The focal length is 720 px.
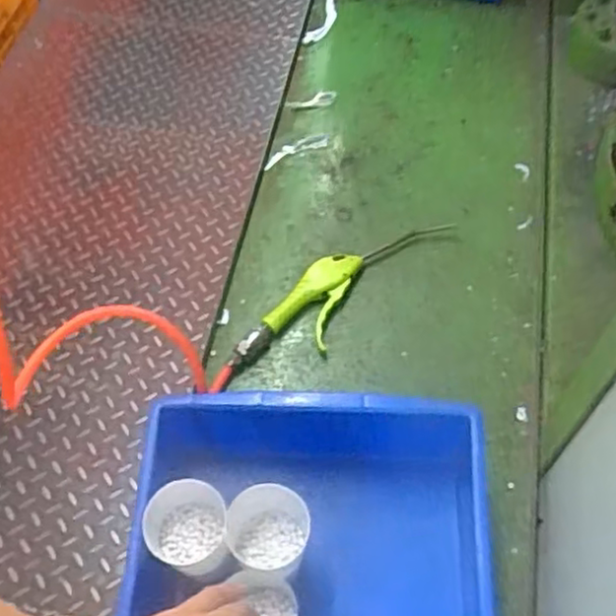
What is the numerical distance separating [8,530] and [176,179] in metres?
1.078

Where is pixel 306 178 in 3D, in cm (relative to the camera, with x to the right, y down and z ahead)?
(-0.2, -15.2, 84.4)

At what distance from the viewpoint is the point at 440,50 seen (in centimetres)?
94.4

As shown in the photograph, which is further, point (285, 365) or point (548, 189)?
point (548, 189)

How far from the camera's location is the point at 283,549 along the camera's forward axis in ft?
1.871

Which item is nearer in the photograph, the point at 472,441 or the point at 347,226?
the point at 472,441

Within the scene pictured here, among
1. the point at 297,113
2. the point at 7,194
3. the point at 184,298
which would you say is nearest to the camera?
the point at 297,113

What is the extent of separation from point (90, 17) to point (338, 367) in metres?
1.166

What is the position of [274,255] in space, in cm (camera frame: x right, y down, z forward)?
(-3.7, -5.8, 78.7)

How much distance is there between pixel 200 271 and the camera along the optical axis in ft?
4.044

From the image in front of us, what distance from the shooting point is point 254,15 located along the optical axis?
1558 mm

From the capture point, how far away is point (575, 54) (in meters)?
0.899

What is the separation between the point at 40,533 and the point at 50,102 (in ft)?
4.331

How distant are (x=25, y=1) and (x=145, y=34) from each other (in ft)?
1.949

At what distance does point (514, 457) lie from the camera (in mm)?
667

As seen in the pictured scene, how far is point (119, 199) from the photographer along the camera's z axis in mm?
1306

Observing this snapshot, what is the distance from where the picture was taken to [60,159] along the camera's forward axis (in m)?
1.366

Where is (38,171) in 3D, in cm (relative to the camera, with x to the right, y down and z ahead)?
(-51.2, -26.1, 135.3)

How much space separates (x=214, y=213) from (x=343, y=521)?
777mm

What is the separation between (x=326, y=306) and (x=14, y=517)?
460 mm

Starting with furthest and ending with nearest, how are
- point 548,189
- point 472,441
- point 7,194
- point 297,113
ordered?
point 7,194 > point 297,113 > point 548,189 > point 472,441

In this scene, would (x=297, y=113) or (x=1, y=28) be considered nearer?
(x=297, y=113)

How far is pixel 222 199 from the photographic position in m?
1.303
